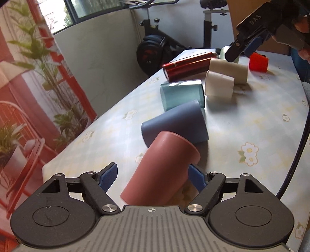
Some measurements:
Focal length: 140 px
> If I'm looking through this camera, how far away is the blue cup at (178, 124) in inches? Answer in a sentence.
The depth is 7.5 inches.
> From the camera's point of view, is point (69, 164) or the pink cup at (163, 167) farther away? Tell me briefly.
Point (69, 164).
> How much is the distance from point (216, 84) to the pink cup at (163, 167) in inches? Tell me briefly.
8.5 inches or so.
> What's the spatial distance between the blue cup at (178, 124) and point (156, 192) in inches? Tell me briefly.
Straight line: 3.6 inches.
> Estimate how far from the lens point (199, 25) is. Give it in inches. Tell me briefly.
39.8 inches from the camera.
> Looking at this photo, what's the depth of point (156, 192) in inches? Answer in a sentence.
Its depth is about 5.8 inches.
> Point (67, 80) closer than point (216, 84)? (yes/no)
no
> what depth is point (158, 136) at
Give it in inches. Tell me briefly.
Somewhere near 6.9 inches.
